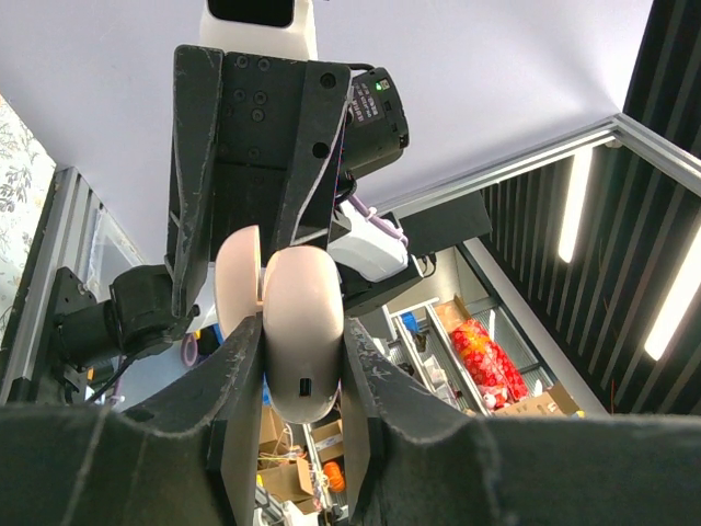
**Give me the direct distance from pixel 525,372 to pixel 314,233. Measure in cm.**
462.8cm

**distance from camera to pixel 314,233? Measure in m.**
0.228m

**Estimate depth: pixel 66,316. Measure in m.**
0.490m

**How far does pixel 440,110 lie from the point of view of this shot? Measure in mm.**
817mm

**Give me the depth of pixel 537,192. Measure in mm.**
4110mm

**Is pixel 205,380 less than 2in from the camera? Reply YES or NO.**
NO

